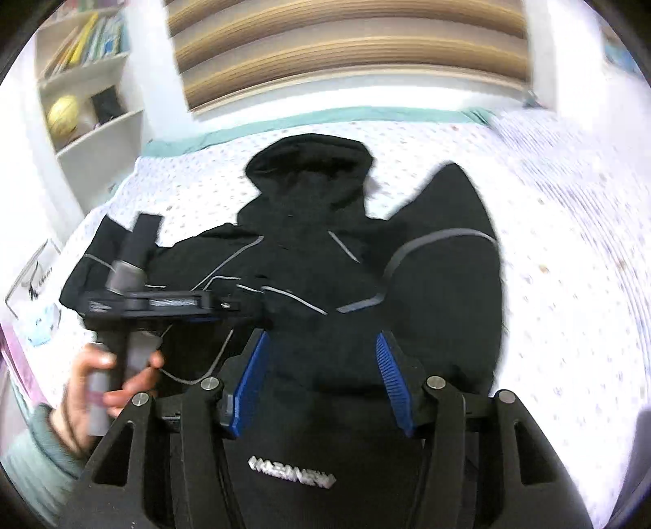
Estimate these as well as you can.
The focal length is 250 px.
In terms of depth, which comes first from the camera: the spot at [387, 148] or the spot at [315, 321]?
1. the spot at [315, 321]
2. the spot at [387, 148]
1.

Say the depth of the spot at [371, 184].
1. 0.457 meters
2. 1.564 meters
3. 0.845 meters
1.

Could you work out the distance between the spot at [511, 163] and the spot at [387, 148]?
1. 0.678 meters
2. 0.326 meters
2.

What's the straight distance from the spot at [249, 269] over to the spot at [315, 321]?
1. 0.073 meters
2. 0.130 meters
2.

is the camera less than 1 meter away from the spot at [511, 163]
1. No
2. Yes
2.

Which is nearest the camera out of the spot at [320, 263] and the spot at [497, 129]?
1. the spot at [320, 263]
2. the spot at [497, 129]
1.

